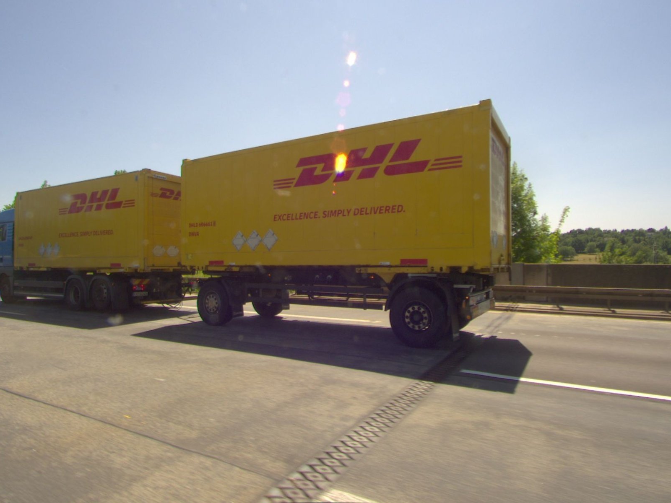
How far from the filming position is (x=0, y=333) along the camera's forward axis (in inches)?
330

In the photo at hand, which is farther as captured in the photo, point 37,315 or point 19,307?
point 19,307

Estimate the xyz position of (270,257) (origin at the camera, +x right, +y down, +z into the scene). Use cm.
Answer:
(-143, 13, 895)

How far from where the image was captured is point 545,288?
12.9m

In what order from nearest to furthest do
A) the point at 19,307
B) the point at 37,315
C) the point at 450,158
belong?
the point at 450,158, the point at 37,315, the point at 19,307

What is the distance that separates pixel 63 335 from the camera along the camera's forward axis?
814 cm

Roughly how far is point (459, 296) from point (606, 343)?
126 inches

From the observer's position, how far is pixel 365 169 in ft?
25.7

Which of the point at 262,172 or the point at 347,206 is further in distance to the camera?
the point at 262,172

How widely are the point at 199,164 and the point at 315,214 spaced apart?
3.70 meters

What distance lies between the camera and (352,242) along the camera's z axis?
313 inches

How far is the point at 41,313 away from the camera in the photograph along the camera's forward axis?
11.7 m

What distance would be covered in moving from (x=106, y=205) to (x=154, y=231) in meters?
2.04

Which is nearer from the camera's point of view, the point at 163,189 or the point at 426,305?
the point at 426,305

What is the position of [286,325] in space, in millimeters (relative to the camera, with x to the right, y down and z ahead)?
(-1199, 1714, 9922)

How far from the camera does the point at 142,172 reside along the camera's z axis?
11188 millimetres

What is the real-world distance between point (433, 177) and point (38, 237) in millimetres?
13757

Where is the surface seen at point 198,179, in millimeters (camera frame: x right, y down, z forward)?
(-3382, -1709, 10133)

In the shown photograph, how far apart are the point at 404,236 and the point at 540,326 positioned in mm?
4940

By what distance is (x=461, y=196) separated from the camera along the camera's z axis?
6966 millimetres

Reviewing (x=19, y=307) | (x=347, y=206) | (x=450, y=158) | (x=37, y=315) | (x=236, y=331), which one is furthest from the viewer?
(x=19, y=307)

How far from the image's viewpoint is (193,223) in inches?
401

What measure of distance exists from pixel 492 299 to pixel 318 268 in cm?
372
